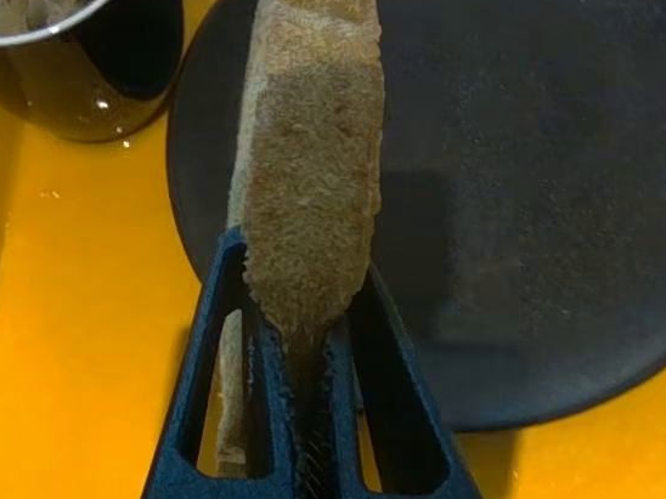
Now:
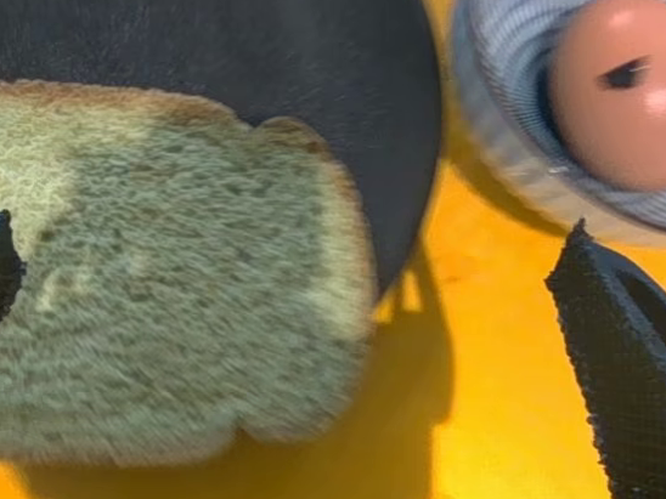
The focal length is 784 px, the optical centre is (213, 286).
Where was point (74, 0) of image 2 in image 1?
[426, 67]
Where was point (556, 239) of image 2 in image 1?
out of view
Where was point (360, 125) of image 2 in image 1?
out of view
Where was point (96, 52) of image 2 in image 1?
[446, 109]
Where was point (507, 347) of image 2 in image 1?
out of view
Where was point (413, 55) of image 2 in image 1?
out of view
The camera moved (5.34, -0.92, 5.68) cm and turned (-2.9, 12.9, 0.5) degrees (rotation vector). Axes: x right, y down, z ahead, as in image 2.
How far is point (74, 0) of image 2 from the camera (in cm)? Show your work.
In image 1: (426, 67)
Lens distortion: small
Corrected for the turn = (426, 67) rotated by (2.9, -12.9, -0.5) degrees = (244, 31)
Shift in x = 244 - 74 = 170 px
Pixels from centre = 244 - 213 = 31 px
Depth = (focal length · move right - pixels from centre · move ahead) / shift = (784 · 5.34 - 31 · 5.68) / 170 = (4186.56 - 176.08) / 170 = 4010.48 / 170 = 23.6 cm
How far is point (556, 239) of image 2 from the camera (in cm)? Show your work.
In image 1: out of view, so can't triangulate
Estimated depth ≈ 24.9 cm
